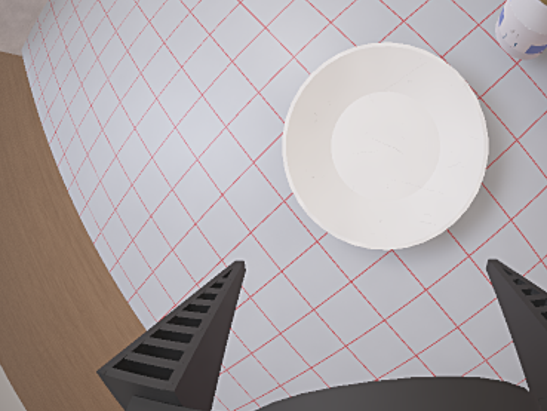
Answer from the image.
Tell me if the bottle @ (x=538, y=8) is nearer to the camera than 0.08 m.
Options: No | Yes
No

Looking at this photo, what's the depth of the plate @ (x=384, y=146)?
Options: 0.24 m | 0.13 m
0.24 m

Need to know the nearer one: pixel (x=485, y=257) or pixel (x=377, y=358).
Options: pixel (x=485, y=257) | pixel (x=377, y=358)
pixel (x=485, y=257)

what is distance of pixel (x=476, y=368) to the camera
Options: 0.23 m | 0.11 m | 0.47 m
0.23 m

Work out how far pixel (x=357, y=336) is from the camera's viewpoint.
Options: 0.18 m | 0.27 m
0.27 m

i need the depth for pixel (x=441, y=370)
Options: 0.12 m | 0.24 m
0.24 m

